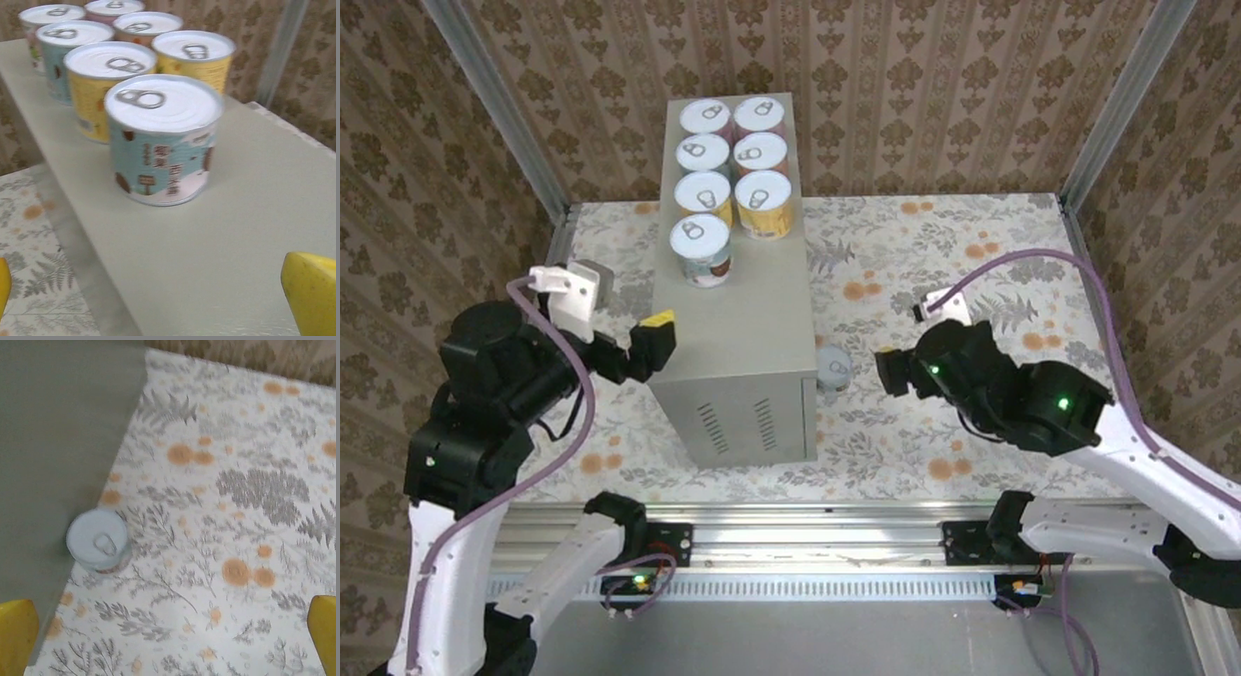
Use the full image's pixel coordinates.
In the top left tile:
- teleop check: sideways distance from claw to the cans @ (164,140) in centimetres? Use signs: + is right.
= 1.1
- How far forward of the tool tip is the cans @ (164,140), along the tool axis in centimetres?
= 7.4
